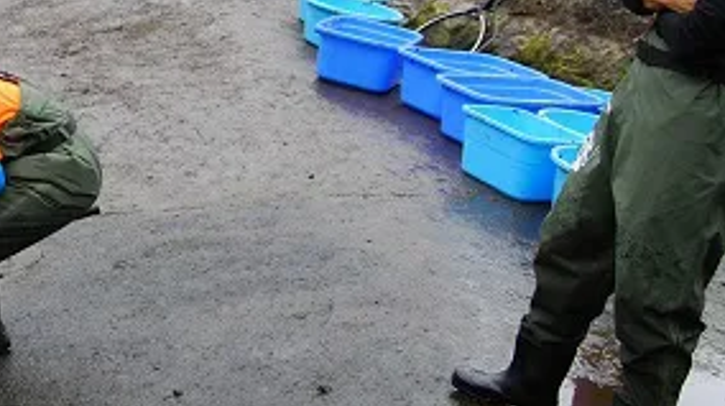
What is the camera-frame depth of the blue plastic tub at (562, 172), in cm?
602.7
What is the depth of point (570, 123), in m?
6.84
